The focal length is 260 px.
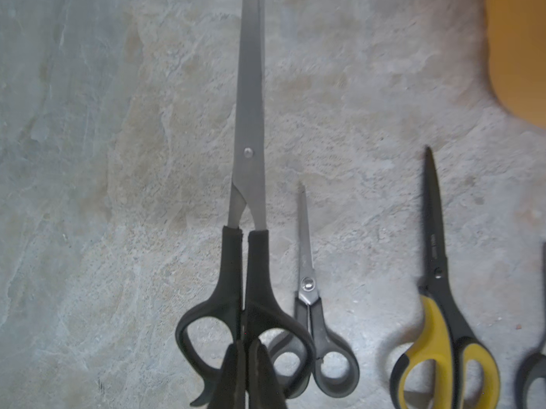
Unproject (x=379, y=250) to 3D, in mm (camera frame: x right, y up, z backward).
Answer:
(70, -29, -180)

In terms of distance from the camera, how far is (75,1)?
0.18 m

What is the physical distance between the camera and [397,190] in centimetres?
17.7

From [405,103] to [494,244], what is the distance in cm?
10.1

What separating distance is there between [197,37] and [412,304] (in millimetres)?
224

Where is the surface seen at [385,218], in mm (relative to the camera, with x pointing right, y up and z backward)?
(73, -9, -178)

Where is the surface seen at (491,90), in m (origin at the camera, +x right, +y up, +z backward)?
(0.134, 0.066, -0.172)

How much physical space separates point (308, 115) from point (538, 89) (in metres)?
0.12

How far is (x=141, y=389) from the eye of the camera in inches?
7.48

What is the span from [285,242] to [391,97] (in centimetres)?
11.2

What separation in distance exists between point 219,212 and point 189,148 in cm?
4.8

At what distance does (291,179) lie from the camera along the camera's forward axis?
0.18 m

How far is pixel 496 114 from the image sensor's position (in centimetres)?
17.3

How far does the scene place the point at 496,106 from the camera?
0.566ft

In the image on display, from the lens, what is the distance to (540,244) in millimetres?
176

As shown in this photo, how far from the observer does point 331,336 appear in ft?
0.59

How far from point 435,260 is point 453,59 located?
0.389ft

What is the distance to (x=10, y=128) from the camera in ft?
0.60
